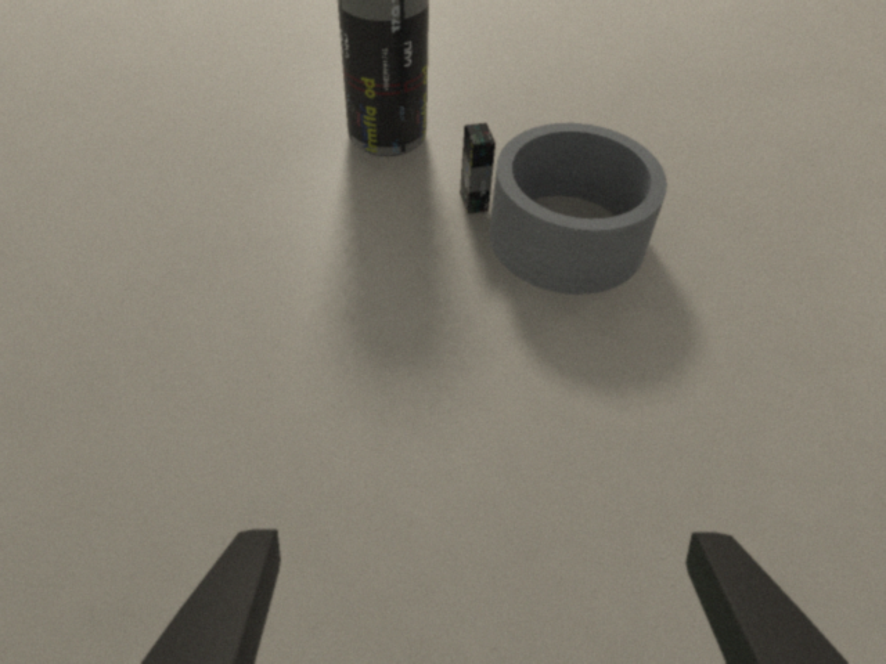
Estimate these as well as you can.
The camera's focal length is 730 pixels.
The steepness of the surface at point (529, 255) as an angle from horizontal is 90 degrees.
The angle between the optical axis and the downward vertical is 40 degrees.
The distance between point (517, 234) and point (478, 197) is 55 millimeters.
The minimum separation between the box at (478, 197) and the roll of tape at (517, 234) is 4 millimeters.
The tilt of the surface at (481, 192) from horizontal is 90 degrees.
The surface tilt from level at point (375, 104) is 90 degrees.
